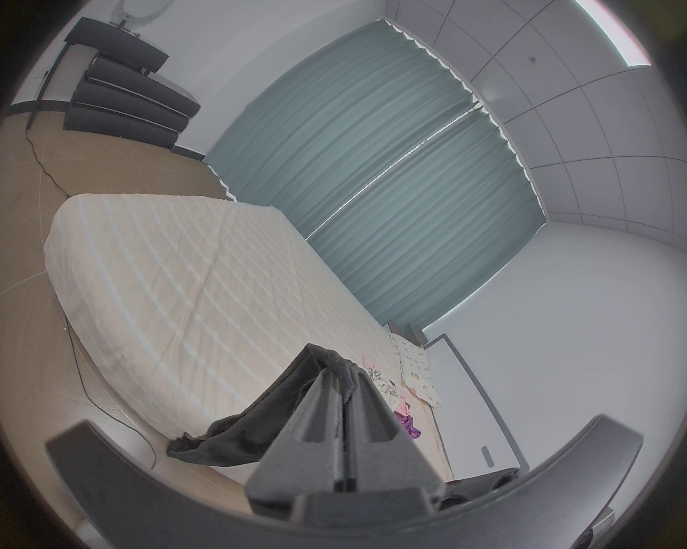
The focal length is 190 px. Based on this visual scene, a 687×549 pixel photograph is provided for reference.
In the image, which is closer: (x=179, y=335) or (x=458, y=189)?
(x=179, y=335)

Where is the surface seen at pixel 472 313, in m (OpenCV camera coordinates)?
(1.379, 0.426, 1.711)

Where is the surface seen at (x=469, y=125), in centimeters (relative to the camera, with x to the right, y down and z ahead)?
(137.7, -160.8, 141.3)

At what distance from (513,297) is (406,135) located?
193.1 cm

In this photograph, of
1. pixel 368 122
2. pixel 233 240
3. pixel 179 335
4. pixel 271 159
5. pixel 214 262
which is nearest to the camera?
pixel 179 335

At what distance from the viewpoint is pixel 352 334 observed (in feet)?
3.56

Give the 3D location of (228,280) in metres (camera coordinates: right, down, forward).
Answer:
(-0.375, 0.021, 0.549)

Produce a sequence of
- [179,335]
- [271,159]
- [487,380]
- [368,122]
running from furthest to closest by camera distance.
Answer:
[271,159] > [368,122] > [487,380] > [179,335]

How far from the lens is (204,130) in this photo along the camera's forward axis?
1391mm

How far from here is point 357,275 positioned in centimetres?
198.8

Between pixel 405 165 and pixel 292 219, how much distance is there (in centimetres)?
128.1

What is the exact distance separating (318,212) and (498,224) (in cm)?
203.1

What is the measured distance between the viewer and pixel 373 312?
2107mm

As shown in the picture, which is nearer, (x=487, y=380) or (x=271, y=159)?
(x=487, y=380)

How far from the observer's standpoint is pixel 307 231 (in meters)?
1.90

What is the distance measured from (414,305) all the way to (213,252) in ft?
6.61

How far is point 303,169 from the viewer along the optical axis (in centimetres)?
172.0

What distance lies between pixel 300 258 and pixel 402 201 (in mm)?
1194

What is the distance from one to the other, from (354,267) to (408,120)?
5.404ft

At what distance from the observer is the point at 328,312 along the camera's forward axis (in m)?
1.02

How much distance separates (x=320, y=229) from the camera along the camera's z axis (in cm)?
188.0

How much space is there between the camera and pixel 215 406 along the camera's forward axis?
281mm

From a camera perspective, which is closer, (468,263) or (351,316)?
(351,316)
